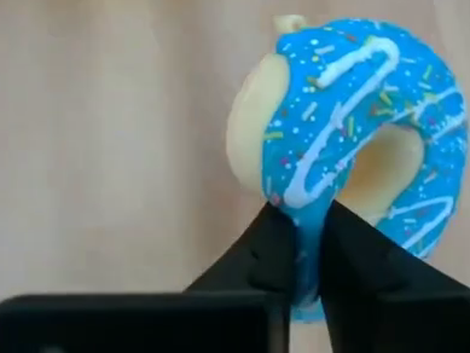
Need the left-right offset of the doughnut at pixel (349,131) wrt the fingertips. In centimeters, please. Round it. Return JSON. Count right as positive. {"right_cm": 1}
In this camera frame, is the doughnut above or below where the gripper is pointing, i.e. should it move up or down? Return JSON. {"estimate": "up"}
